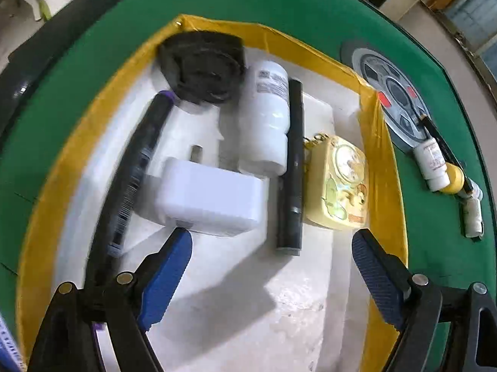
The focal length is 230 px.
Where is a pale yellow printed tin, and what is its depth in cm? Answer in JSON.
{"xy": [338, 184], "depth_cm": 15.1}
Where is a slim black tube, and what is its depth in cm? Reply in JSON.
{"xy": [293, 163], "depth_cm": 15.5}
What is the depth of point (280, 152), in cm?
13.8
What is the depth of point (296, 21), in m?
0.277
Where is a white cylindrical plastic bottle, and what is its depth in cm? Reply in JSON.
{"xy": [266, 118], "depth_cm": 14.1}
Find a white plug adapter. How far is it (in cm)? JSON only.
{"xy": [211, 199], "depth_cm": 9.8}
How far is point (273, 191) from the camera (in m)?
0.154
